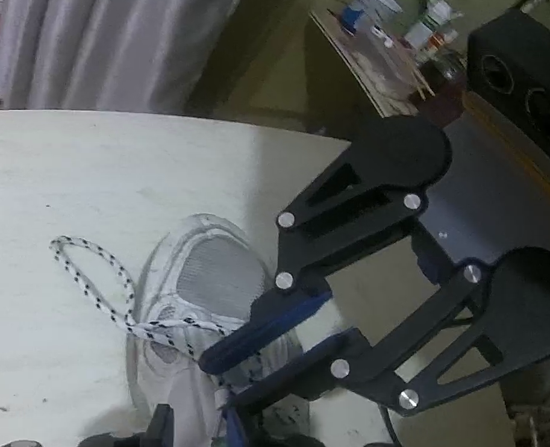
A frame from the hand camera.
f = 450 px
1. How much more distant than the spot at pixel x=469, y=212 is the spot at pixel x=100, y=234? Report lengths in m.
0.099
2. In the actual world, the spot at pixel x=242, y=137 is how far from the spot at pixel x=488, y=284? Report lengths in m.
0.282
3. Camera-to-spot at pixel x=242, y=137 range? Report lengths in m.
0.399
